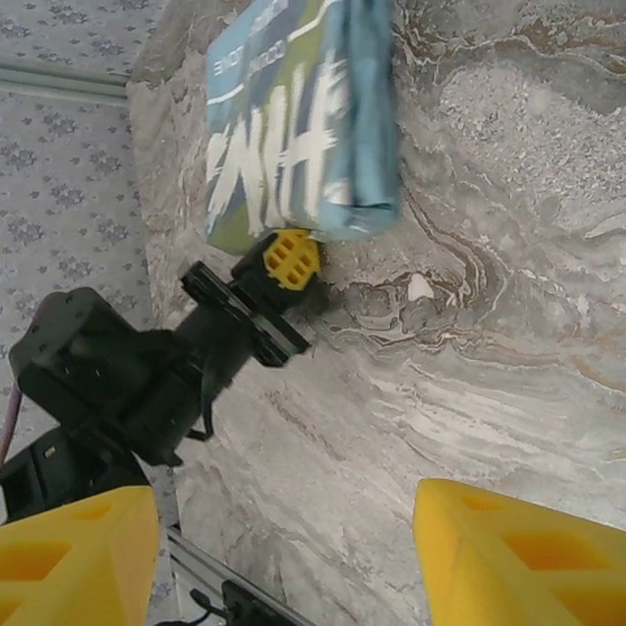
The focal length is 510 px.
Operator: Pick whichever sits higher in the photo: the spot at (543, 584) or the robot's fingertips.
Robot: the robot's fingertips
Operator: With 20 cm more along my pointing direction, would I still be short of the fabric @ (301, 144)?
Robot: yes
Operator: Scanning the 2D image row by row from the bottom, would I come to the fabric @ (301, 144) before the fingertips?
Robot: no
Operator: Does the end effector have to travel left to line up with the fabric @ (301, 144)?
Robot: no
